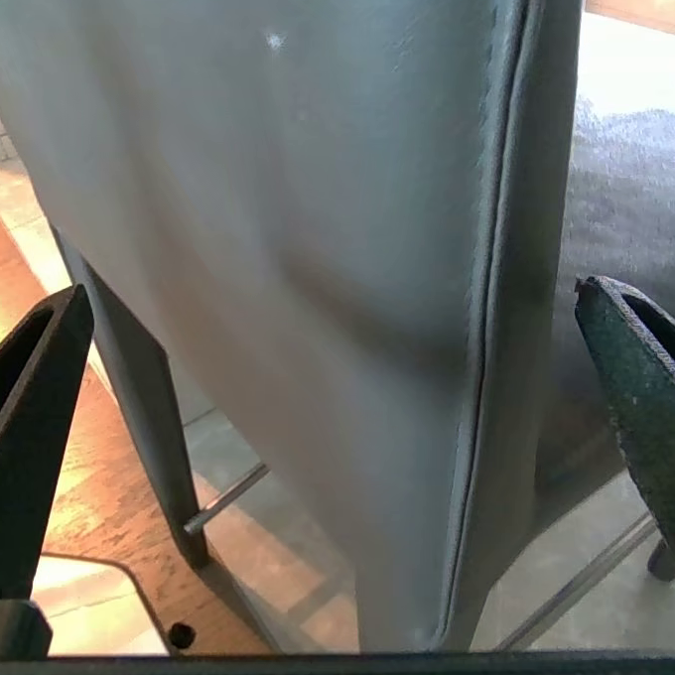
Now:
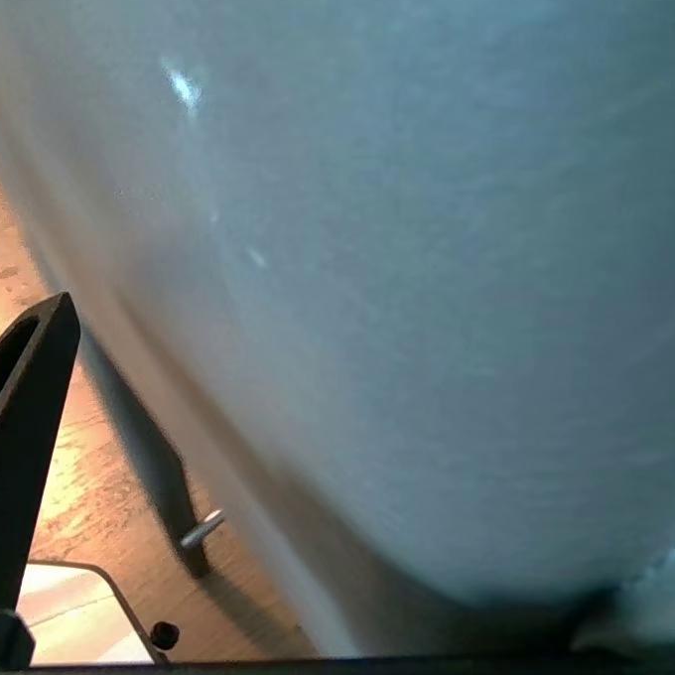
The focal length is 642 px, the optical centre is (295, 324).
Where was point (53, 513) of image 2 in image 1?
out of view
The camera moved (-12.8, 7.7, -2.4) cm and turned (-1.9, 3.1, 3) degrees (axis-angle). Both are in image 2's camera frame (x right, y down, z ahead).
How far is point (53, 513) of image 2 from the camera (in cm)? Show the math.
Same point in image 1: out of view, so can't triangulate
Depth ≈ 81.7 cm
